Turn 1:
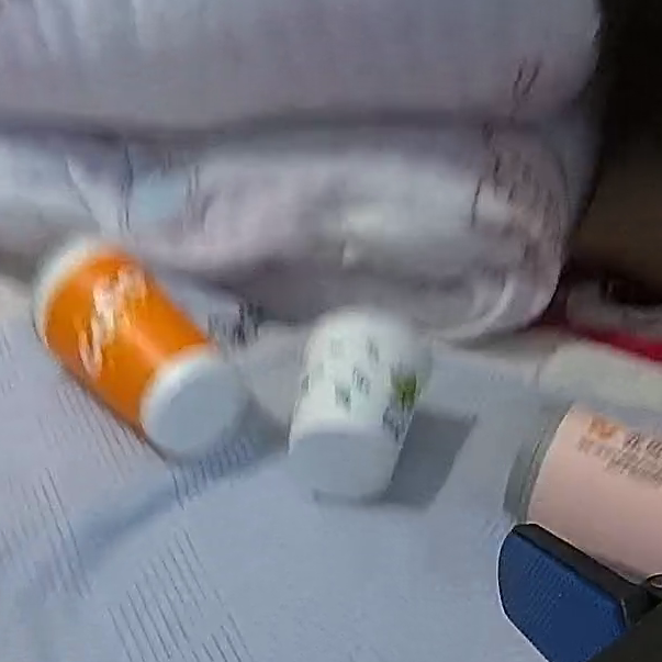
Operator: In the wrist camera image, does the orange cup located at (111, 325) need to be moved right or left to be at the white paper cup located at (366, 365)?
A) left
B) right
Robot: B) right
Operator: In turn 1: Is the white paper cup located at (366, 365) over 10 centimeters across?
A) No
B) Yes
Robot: A) No
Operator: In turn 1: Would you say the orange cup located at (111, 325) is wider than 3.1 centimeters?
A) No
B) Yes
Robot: B) Yes
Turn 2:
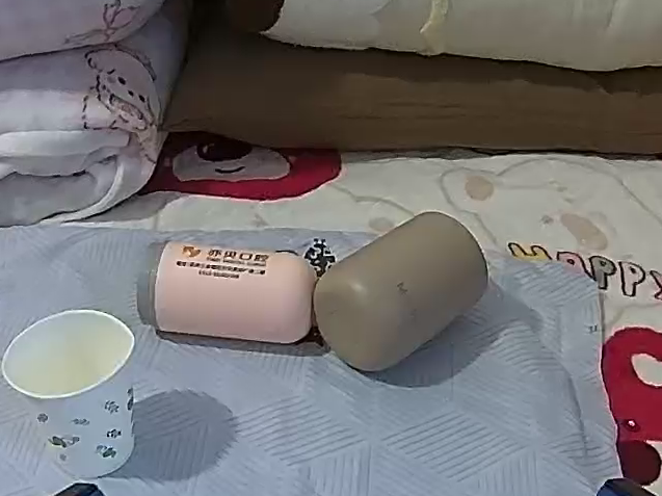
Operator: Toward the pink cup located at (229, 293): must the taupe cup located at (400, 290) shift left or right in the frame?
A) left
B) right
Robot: A) left
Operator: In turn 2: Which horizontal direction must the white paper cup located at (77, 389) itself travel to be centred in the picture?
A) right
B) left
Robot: A) right
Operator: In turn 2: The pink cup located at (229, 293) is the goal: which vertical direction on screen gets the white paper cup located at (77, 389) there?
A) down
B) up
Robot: B) up
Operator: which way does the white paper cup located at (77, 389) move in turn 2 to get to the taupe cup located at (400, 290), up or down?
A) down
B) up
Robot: B) up
